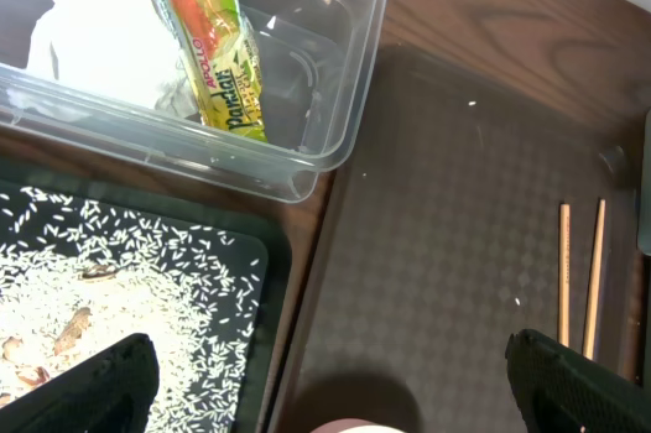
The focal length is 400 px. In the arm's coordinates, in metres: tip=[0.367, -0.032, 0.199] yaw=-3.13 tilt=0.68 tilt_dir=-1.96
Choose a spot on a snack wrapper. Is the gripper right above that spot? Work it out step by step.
Snack wrapper: pixel (198, 10)
Going straight down, the gripper lands at: (242, 300)
Offset right in the image: about -0.042 m
Offset up in the image: about 0.184 m
Image right, in the arm's axes = (cos(yaw), sin(yaw)) = (cos(-3.13), sin(-3.13)) = (-1.000, -0.012)
Image up, in the arm's axes = (-sin(yaw), cos(yaw)) = (0.012, -1.000)
Move = offset right * image right + offset up * image up = -0.042 * (-1.000, -0.012) + 0.184 * (0.012, -1.000) = (0.044, -0.183) m
Goal = tip + move = (0.367, -0.032) + (0.044, -0.183) = (0.411, -0.215) m
Distance to move = sqrt(0.044^2 + (-0.183)^2) = 0.188 m
Lined up (within 0.02 m)? 0.188 >= 0.02, so no
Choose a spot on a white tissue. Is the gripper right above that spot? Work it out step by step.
White tissue: pixel (102, 43)
Going straight down, the gripper lands at: (242, 300)
Offset right in the image: about -0.104 m
Offset up in the image: about 0.171 m
Image right, in the arm's axes = (cos(yaw), sin(yaw)) = (cos(-3.13), sin(-3.13)) = (-1.000, -0.012)
Image up, in the arm's axes = (-sin(yaw), cos(yaw)) = (0.012, -1.000)
Move = offset right * image right + offset up * image up = -0.104 * (-1.000, -0.012) + 0.171 * (0.012, -1.000) = (0.106, -0.170) m
Goal = tip + move = (0.367, -0.032) + (0.106, -0.170) = (0.473, -0.202) m
Distance to move = sqrt(0.106^2 + (-0.170)^2) = 0.200 m
Lined up (within 0.02 m)? 0.200 >= 0.02, so no
